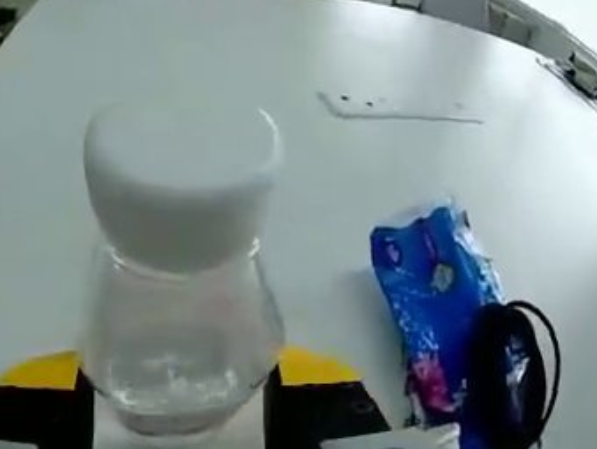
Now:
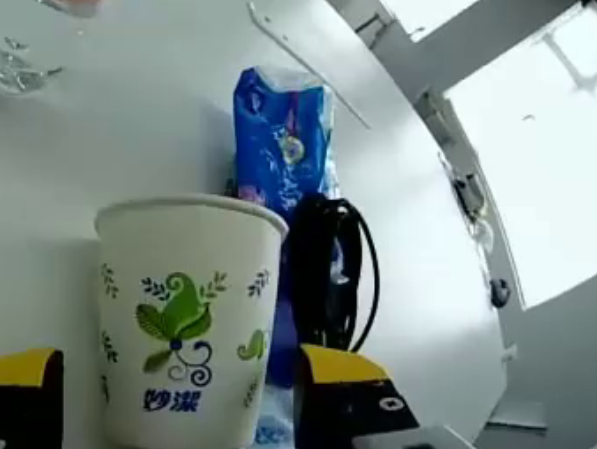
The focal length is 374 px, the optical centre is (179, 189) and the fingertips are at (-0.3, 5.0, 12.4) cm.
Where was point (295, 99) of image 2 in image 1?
[426, 226]
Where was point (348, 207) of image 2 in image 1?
[511, 305]
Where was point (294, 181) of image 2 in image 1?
[455, 303]
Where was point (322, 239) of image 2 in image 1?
[492, 362]
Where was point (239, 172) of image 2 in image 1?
[406, 334]
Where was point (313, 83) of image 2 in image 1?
[435, 203]
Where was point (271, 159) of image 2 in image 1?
[428, 300]
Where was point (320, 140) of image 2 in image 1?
[463, 255]
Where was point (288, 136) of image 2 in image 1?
[435, 267]
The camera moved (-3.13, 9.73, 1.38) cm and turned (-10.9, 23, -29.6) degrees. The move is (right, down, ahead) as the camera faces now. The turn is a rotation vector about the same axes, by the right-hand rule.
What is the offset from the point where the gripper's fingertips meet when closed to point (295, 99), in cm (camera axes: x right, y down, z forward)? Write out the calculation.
Same point in image 1: (426, 226)
Lens distortion: too large to triangulate
Estimated depth: about 24.5 cm
Right of the camera: about 8.1 cm
Down from the camera: about -6.2 cm
Offset = (right, down, depth) - fingertips = (8.1, -6.2, 24.5) - (-0.3, 5.0, 12.4) = (8.4, -11.2, 12.1) cm
Between the fingers? no
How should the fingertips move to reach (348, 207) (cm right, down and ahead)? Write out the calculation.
Same point in image 1: (511, 305)
Lens distortion: too large to triangulate
Estimated depth: about 21.2 cm
Right of the camera: about 10.4 cm
Down from the camera: about 1.1 cm
Offset = (right, down, depth) - fingertips = (10.4, 1.1, 21.2) - (-0.3, 5.0, 12.4) = (10.7, -3.9, 8.8) cm
Between the fingers? no
